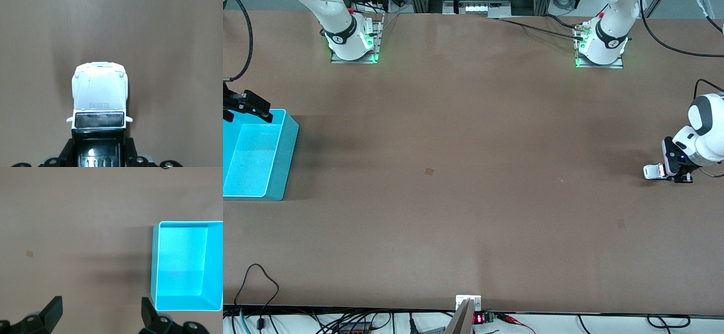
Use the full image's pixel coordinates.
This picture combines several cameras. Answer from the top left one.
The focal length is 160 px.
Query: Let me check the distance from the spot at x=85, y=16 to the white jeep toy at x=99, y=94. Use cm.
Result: About 7.9 cm
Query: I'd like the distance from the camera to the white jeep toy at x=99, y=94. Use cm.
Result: About 13.8 cm
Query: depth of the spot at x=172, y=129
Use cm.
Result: About 17.7 cm
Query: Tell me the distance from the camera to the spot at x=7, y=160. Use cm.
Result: About 18.1 cm
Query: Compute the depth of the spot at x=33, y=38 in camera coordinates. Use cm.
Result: About 16.1 cm
